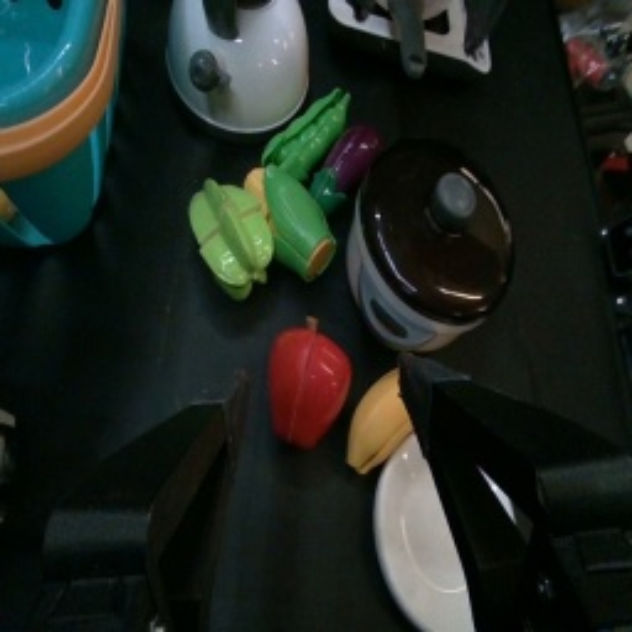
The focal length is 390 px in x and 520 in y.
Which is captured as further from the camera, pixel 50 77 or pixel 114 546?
pixel 50 77

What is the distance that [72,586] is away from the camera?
6.9 centimetres

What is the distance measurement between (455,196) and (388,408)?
0.105m

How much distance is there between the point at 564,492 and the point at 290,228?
228 millimetres

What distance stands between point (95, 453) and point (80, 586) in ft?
0.632

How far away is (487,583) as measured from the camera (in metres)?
0.099

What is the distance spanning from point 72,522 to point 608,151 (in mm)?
514

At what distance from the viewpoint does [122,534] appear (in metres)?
0.069

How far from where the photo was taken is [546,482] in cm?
7.2

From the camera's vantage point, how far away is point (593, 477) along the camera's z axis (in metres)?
0.072

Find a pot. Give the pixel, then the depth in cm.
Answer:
(433, 245), 23.3 cm

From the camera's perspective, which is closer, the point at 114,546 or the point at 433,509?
the point at 114,546

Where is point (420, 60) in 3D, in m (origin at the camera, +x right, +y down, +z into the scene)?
(0.082, -0.152, 0.301)

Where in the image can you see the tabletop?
(149, 374)

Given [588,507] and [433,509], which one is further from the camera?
[433,509]

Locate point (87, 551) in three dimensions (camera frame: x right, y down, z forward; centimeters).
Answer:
(-4.1, 3.1, 6.9)

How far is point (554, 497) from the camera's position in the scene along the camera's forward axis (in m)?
0.071

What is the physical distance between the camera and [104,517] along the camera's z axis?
70mm

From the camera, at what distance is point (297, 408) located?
0.227 metres
